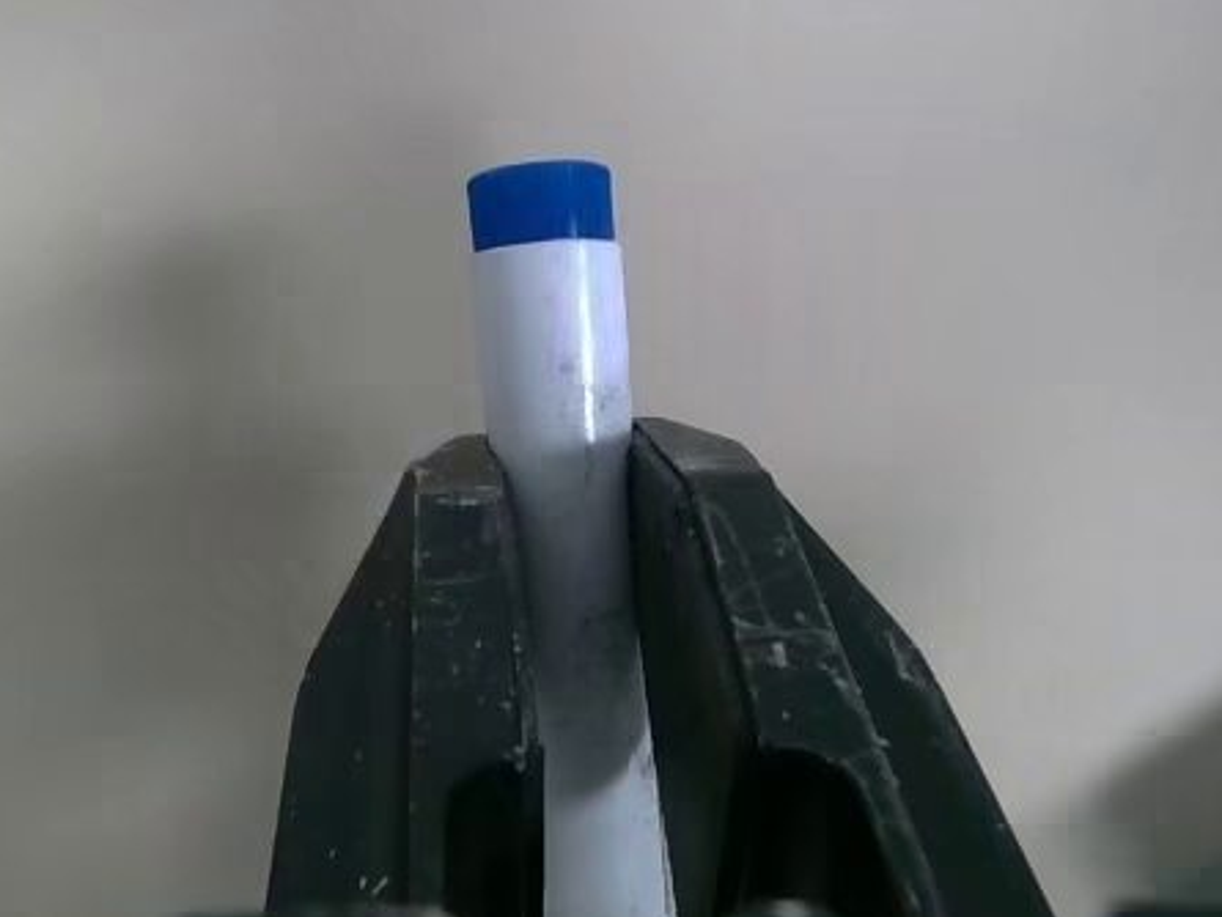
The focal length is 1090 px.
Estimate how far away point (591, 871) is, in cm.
9.3
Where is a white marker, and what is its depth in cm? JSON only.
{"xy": [547, 278], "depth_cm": 9.4}
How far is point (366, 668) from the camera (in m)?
0.07
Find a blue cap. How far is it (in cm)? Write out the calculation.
Pixel: (536, 201)
Edge pixels: (471, 210), (611, 197)
Apparent size = sqrt((611 - 471)**2 + (210 - 197)**2) = 141 px
Physical size ~ 1.3 cm
Depth = focal length * physical size / apparent size = 1090 * 1.3 / 141 = 10.0 cm
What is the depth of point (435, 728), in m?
0.06
